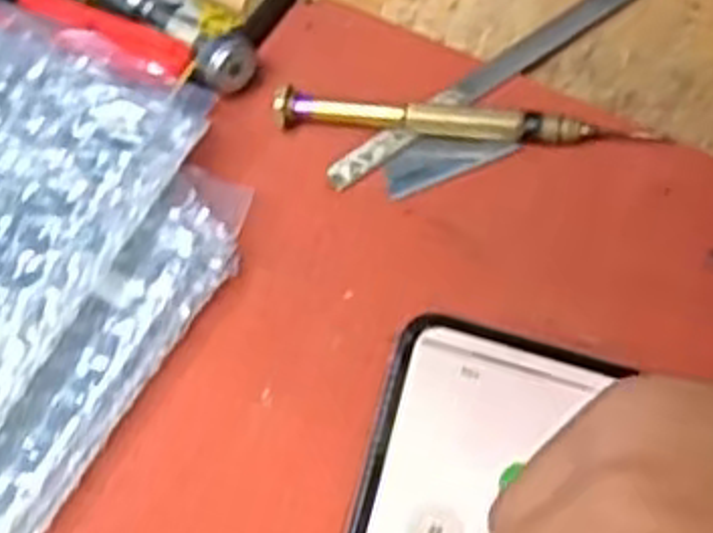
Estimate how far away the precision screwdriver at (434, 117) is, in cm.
34.8
